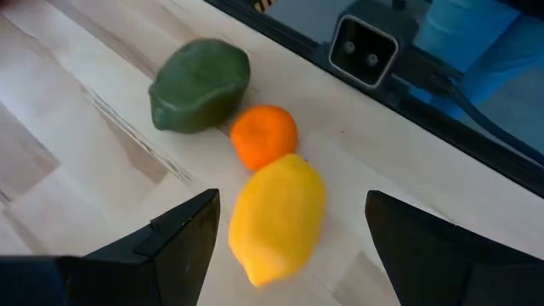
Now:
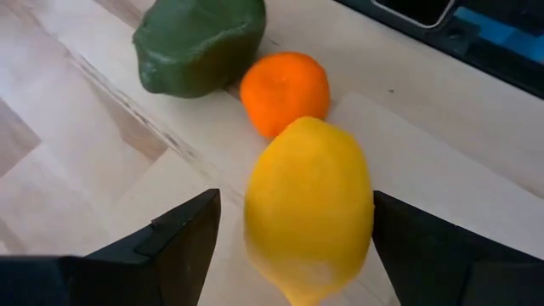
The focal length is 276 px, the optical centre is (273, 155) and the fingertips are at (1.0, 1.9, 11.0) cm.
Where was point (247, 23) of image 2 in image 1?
[235, 82]
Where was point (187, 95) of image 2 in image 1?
[188, 132]
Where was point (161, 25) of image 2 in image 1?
[170, 81]
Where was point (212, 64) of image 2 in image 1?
[208, 111]
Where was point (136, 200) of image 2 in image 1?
[142, 214]
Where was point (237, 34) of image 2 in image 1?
[228, 90]
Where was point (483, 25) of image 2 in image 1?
[408, 85]
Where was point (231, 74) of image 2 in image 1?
[222, 116]
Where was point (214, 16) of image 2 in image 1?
[210, 76]
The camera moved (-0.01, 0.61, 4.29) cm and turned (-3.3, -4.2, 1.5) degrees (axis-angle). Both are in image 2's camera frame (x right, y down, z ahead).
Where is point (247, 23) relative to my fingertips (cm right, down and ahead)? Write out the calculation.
In image 1: (235, 82)
Lens distortion: small
Corrected for the turn = (235, 82) rotated by (3.3, 4.2, -1.5) degrees = (253, 66)
Disparity in y = 66 − 23 = 43 px
Pixels from centre = 66 − 155 = -89 px
Depth = (focal length × move down − pixels from centre × move ahead) ÷ disparity = (276 × 0.61 − (-89) × 4.29) ÷ 43 = (168.36 − (-381.81)) ÷ 43 = 550.17 ÷ 43 = 12.8 cm
Right of the camera = (x − centre x) × depth ÷ focal length = (247 − 273) × 12.8 ÷ 276 = -1.2 cm
Down from the camera = (y − centre y) × depth ÷ focal length = (23 − 155) × 12.8 ÷ 276 = -6.1 cm
From the fingertips = (right, down, depth) − fingertips = (-1.2, -6.1, 12.8) − (1.0, 1.9, 11.0) = (-2.2, -8.0, 1.8) cm
Is that point where the fingertips would close? no
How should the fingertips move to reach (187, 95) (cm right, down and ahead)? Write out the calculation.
In image 1: (188, 132)
Lens distortion: small
Corrected for the turn = (188, 132) rotated by (3.3, 4.2, -1.5) degrees = (208, 118)
Disparity in y = 118 − 95 = 23 px
Pixels from centre = 118 − 155 = -37 px
Depth = (focal length × move down − pixels from centre × move ahead) ÷ disparity = (276 × 0.61 − (-37) × 4.29) ÷ 23 = (168.36 − (-158.73)) ÷ 23 = 327.09 ÷ 23 = 14.2 cm
Right of the camera = (x − centre x) × depth ÷ focal length = (187 − 273) × 14.2 ÷ 276 = -4.4 cm
Down from the camera = (y − centre y) × depth ÷ focal length = (95 − 155) × 14.2 ÷ 276 = -3.1 cm
From the fingertips = (right, down, depth) − fingertips = (-4.4, -3.1, 14.2) − (1.0, 1.9, 11.0) = (-5.4, -5.0, 3.2) cm
Is that point where the fingertips would close? no
